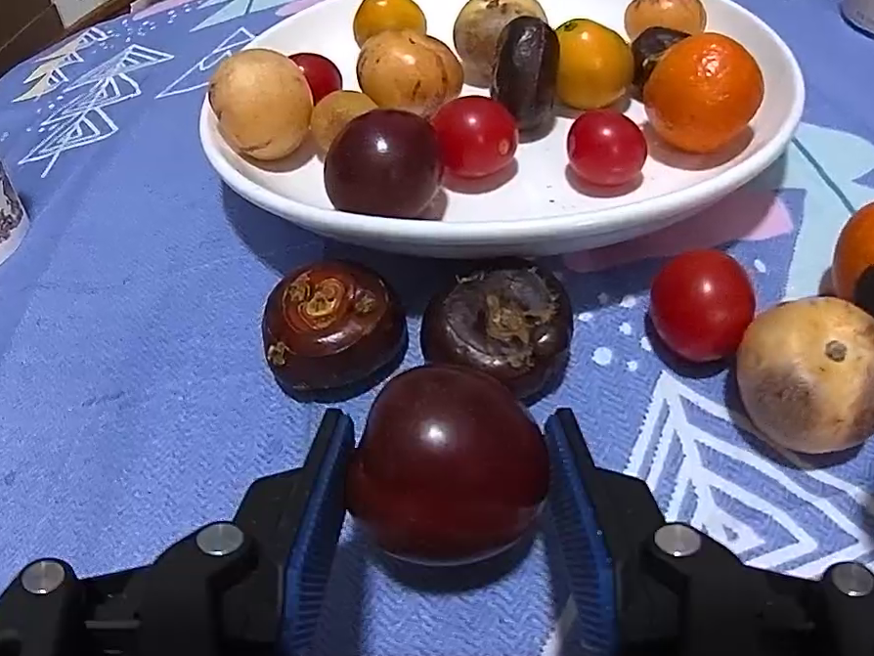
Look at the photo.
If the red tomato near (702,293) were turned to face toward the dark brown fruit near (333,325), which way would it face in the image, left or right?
left

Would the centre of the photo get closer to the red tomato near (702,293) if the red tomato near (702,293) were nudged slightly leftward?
yes

